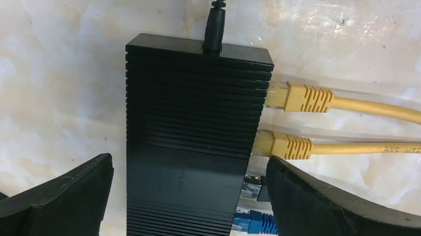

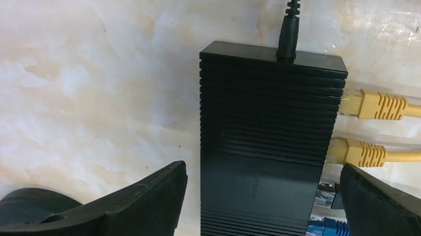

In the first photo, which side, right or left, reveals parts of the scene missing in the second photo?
Right
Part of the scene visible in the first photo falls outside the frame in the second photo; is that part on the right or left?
Right
